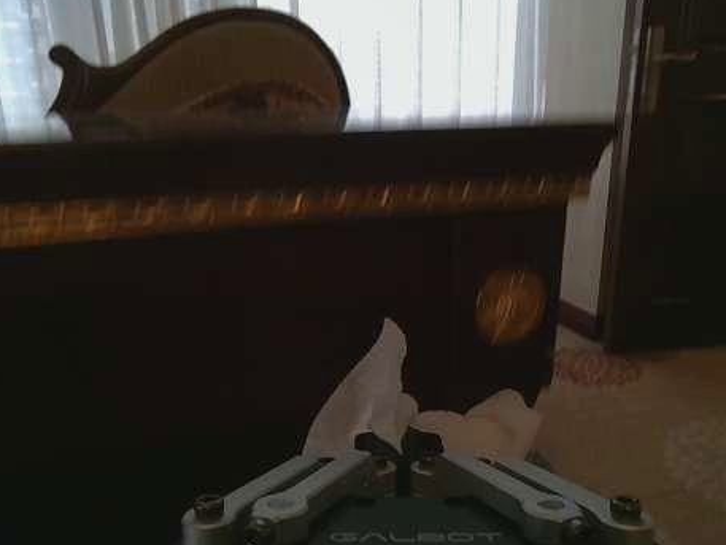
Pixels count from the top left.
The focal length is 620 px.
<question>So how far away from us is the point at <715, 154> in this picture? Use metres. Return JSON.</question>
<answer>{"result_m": 1.86}</answer>
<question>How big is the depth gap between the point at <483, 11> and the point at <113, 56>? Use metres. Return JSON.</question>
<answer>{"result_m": 0.40}</answer>
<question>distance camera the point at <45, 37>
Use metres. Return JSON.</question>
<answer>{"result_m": 2.16}</answer>
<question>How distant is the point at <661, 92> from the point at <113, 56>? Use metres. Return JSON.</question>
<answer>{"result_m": 1.81}</answer>
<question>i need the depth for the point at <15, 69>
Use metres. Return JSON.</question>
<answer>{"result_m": 2.16}</answer>
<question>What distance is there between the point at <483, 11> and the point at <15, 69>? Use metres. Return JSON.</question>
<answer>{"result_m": 1.80}</answer>
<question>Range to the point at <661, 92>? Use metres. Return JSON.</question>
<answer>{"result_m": 1.79}</answer>
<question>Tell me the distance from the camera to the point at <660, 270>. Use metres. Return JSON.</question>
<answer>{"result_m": 1.96}</answer>
